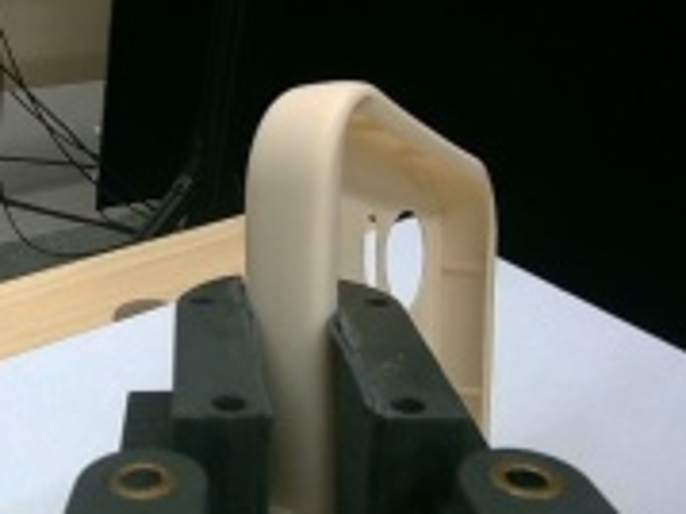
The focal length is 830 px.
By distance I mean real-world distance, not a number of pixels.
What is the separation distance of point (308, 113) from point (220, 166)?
56.04 inches

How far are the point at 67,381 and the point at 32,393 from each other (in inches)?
0.75

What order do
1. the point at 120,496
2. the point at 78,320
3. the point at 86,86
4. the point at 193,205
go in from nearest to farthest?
1. the point at 120,496
2. the point at 78,320
3. the point at 193,205
4. the point at 86,86

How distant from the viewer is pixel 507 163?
119.7 cm

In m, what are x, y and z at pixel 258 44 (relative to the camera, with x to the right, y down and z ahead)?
(-0.146, -0.358, 1.411)

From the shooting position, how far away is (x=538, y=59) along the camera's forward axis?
3.734ft

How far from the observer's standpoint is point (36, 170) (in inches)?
81.07

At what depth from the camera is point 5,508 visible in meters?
0.325

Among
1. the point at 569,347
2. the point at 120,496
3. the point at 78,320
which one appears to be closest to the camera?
the point at 120,496

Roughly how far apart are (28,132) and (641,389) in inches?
76.15

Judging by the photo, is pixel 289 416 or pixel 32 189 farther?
pixel 32 189

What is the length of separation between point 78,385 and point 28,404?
2.9 centimetres

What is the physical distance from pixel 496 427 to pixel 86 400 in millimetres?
209

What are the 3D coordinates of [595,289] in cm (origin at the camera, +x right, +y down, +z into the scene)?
(32.4, 4.4, 114.8)

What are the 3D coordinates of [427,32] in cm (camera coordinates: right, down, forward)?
(11.4, -31.9, 123.3)

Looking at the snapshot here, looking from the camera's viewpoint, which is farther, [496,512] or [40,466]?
[40,466]

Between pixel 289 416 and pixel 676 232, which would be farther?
pixel 676 232

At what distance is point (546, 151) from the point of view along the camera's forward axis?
1.154m

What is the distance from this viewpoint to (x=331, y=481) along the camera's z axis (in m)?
0.096

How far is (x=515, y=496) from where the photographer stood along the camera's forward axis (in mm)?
70

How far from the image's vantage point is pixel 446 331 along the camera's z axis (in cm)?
22.0

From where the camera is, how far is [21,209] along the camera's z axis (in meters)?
1.879

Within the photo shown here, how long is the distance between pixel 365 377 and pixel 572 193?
110.1cm
